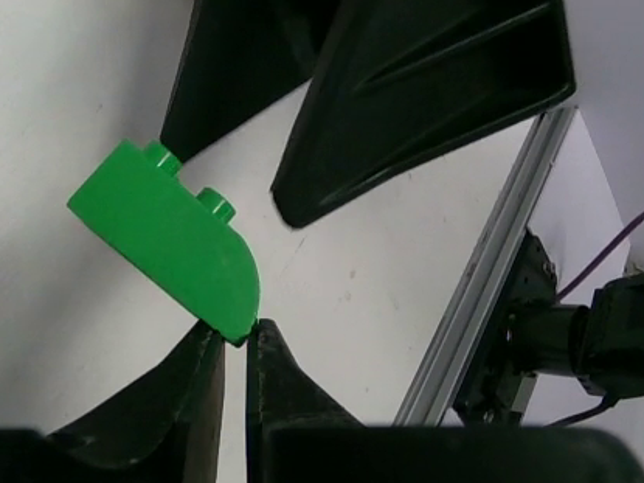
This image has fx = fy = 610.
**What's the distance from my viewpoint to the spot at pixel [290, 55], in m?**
0.232 m

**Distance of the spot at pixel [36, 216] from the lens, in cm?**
25.6 cm

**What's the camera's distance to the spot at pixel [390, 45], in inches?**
5.7 in

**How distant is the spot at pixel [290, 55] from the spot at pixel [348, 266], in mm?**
201 mm

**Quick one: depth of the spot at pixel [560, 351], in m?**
0.512 m

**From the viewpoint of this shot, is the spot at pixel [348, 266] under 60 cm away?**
yes

